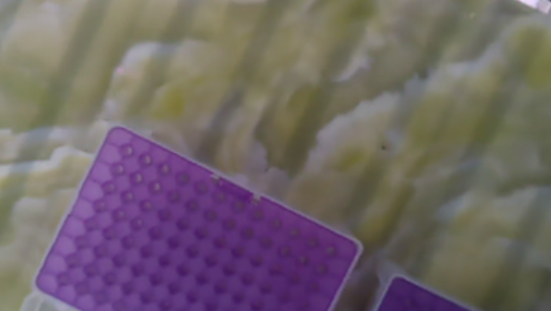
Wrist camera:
Q1. Q: distance between pixel column 524, row 193 and pixel column 512, row 155 (meters)?
A1. roughly 0.019 m

Q2. depth of pixel column 141, row 23
In meters, please.
A2. roughly 0.334 m

Q3. Check whether the distance from the camera to pixel column 379, row 29 exceeds 0.2 m. Return a boolean.
A3. true

Q4. depth from camera for pixel column 524, row 193
In meters, please.
A4. roughly 0.330 m

Q5. How much distance separates the camera from pixel column 219, row 0 (meters)?
A5. roughly 0.333 m

